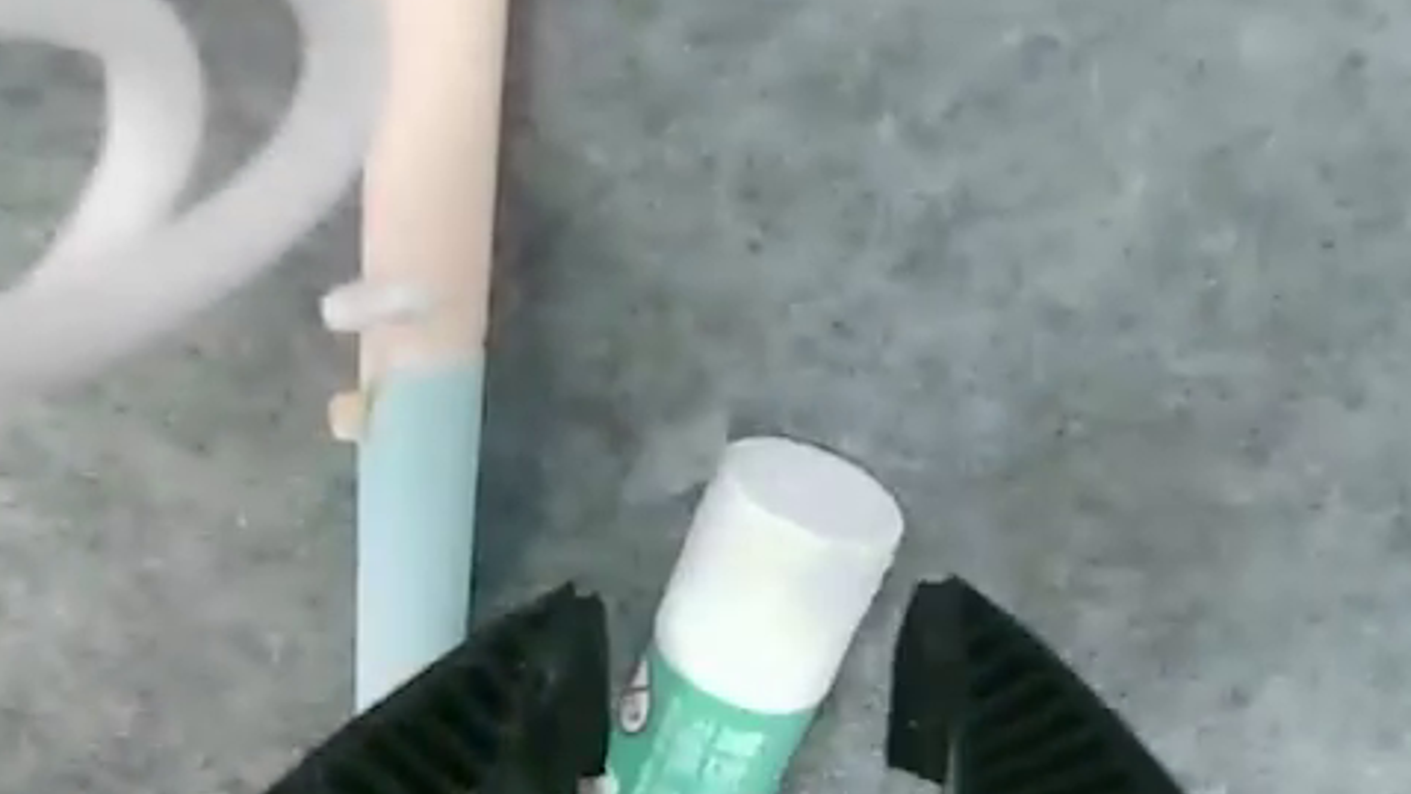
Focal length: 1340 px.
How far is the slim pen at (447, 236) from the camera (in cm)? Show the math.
True span ≈ 1.2 cm
Edge pixels: (365, 232), (492, 239)
Span in the image = sqrt((492 - 365)^2 + (239 - 232)^2) = 127 px
Distance = focal length * true span / span in the image = 1340 * 1.2 / 127 = 12.7 cm
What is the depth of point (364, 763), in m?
0.106
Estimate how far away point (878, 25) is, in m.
0.122
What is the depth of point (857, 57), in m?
0.124
